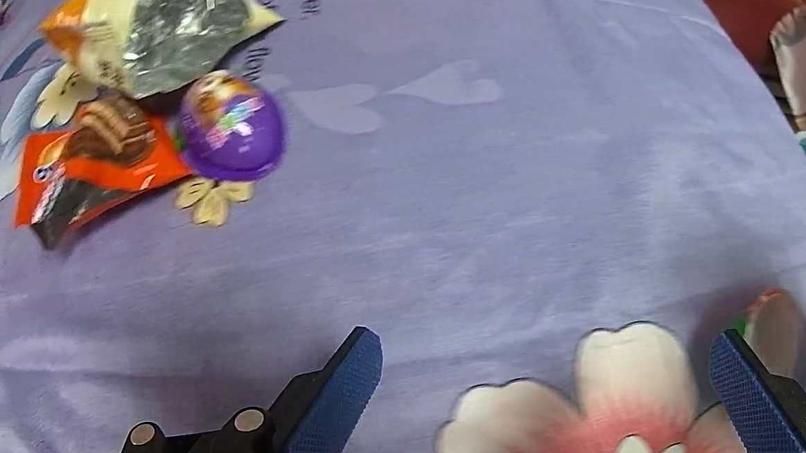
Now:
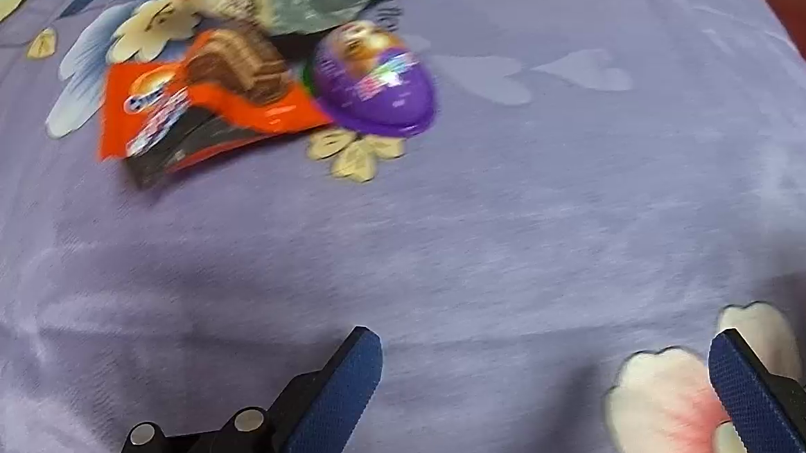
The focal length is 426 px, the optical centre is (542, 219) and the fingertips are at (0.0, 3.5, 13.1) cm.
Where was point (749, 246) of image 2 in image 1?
[629, 259]
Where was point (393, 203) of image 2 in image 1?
[239, 246]
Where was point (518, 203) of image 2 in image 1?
[353, 236]
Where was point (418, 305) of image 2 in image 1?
[257, 342]
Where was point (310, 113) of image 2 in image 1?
[172, 167]
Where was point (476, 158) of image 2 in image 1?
[317, 193]
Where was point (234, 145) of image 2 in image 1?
[118, 202]
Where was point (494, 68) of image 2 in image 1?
[348, 97]
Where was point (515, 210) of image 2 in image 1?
[349, 244]
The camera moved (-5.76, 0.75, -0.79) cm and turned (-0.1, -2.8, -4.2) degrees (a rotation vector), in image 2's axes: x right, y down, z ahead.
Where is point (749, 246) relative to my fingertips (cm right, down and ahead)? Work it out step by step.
Match in image 1: (629, 259)
Lens distortion: too large to triangulate
Estimated depth: about 20.2 cm
Right of the camera: about 10.7 cm
Down from the camera: about 1.4 cm
From the fingertips = (right, down, depth) - fingertips = (10.7, 1.4, 20.2) - (0.0, 3.5, 13.1) = (10.7, -2.1, 7.1) cm
Would closing now pinch that exact spot? no
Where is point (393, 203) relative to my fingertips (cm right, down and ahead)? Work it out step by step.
Match in image 1: (239, 246)
Lens distortion: too large to triangulate
Estimated depth: about 15.1 cm
Right of the camera: about -5.5 cm
Down from the camera: about -0.6 cm
From the fingertips = (right, down, depth) - fingertips = (-5.5, -0.6, 15.1) - (0.0, 3.5, 13.1) = (-5.5, -4.1, 2.0) cm
Would closing now pinch that exact spot? no
